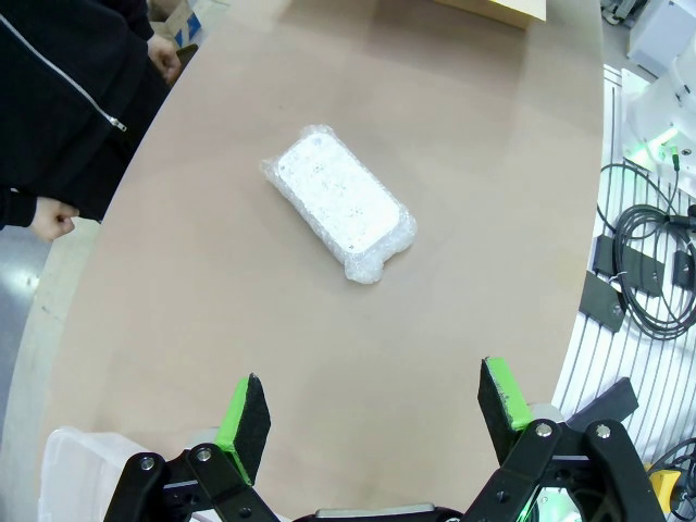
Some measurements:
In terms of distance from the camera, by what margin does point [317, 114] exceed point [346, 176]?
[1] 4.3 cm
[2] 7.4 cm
[2]

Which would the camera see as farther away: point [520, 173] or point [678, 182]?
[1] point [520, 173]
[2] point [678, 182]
[2]

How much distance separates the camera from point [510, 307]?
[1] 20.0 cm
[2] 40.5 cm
[2]

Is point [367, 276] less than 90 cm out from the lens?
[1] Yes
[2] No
[1]

